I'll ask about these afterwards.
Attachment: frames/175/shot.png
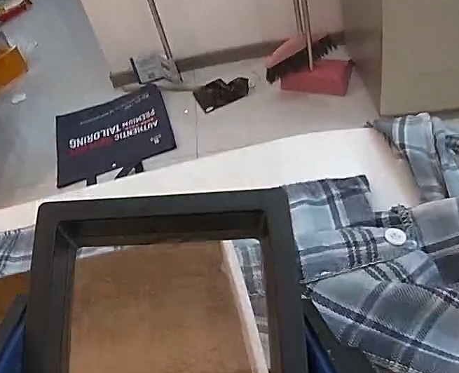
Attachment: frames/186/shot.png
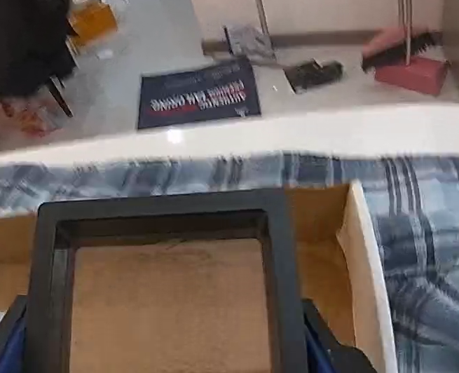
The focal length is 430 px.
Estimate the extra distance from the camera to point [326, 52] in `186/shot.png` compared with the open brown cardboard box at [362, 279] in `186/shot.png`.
That's about 1.39 m.
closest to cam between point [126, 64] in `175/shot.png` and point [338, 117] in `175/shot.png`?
Point [338, 117] in `175/shot.png`.
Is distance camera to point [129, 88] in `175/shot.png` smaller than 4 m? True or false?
true
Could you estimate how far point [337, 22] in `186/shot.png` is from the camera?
Its depth is about 1.47 m.
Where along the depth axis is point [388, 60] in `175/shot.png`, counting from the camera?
1.16 m or so.
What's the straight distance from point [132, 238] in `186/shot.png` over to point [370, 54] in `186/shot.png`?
Roughly 1.38 m.
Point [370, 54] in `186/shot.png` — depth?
About 1.32 m.
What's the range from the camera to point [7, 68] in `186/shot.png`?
The camera is 1.21 m from point [7, 68] in `186/shot.png`.
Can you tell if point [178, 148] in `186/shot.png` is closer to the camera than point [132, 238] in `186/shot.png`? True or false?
false
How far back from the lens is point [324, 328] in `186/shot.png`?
Looks like 0.10 m.
